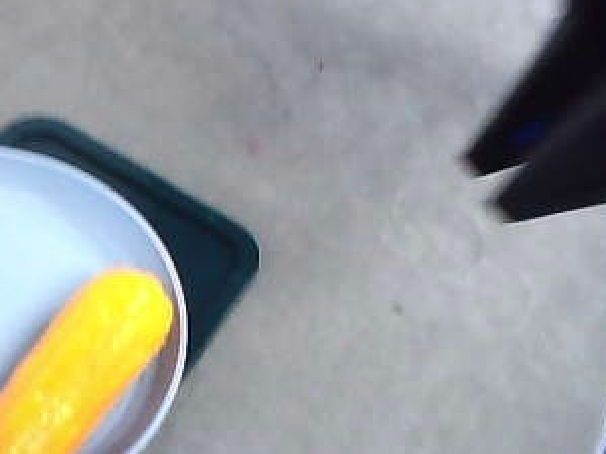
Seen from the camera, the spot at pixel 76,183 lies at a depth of 19.2 inches.
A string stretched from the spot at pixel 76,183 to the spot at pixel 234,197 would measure 3.8 inches.
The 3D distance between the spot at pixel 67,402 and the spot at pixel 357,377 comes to 6.3 inches.
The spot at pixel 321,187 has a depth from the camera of 22.1 inches.
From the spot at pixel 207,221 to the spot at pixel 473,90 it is 9.1 inches.
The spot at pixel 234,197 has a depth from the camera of 21.3 inches.
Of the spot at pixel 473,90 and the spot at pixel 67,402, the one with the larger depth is the spot at pixel 473,90.
